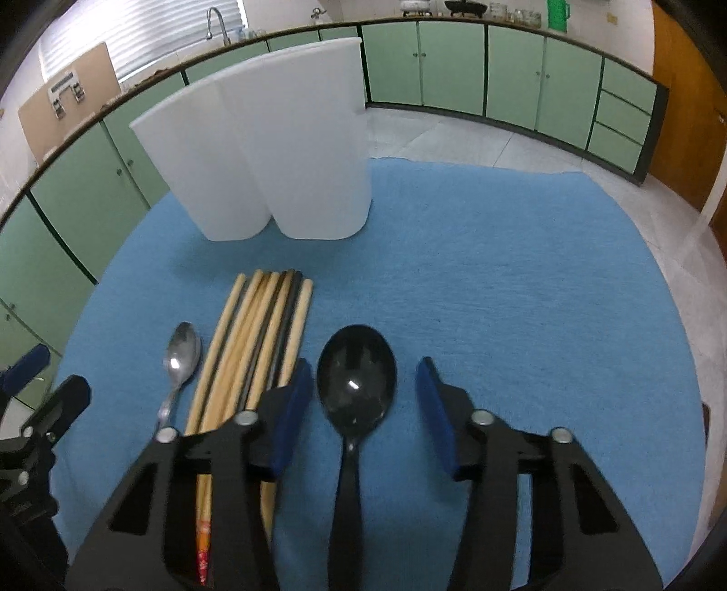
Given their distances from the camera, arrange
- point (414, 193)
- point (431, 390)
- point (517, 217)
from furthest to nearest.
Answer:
point (414, 193), point (517, 217), point (431, 390)

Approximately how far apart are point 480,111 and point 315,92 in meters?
1.952

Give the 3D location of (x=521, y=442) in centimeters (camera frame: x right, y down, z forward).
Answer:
(4.8, 4.4, 6.7)

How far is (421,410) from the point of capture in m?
0.115

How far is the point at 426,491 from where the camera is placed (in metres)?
0.094

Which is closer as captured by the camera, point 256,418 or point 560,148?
point 256,418

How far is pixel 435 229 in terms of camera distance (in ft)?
0.595

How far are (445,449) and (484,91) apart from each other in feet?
6.554

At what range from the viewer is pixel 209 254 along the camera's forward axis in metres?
0.199

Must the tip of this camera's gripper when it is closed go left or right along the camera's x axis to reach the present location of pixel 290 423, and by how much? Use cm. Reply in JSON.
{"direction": "left", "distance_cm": 2.6}

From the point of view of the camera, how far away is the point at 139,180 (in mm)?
856

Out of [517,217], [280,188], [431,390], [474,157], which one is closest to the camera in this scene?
[431,390]

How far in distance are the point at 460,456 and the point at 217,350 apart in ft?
0.446

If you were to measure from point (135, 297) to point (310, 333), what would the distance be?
0.181 m

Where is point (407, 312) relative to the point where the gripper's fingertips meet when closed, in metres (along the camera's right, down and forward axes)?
(0.021, -0.029, 0.017)

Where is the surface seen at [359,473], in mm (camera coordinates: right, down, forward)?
(-2, 75, 102)

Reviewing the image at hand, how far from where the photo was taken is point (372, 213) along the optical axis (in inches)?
7.81

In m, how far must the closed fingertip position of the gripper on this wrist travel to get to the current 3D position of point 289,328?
0.051

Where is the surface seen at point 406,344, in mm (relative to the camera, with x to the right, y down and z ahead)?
(21, 23, 136)

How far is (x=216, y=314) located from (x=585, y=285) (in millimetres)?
242

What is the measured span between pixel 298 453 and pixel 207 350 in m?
0.084

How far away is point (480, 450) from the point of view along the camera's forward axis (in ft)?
0.220

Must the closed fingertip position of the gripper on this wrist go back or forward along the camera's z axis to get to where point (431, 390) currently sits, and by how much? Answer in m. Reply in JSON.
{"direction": "back", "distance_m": 0.032}

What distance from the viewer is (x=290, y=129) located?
0.114 meters

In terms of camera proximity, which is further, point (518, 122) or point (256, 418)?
point (518, 122)

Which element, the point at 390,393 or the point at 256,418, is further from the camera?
the point at 390,393

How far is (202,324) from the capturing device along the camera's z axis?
159 mm
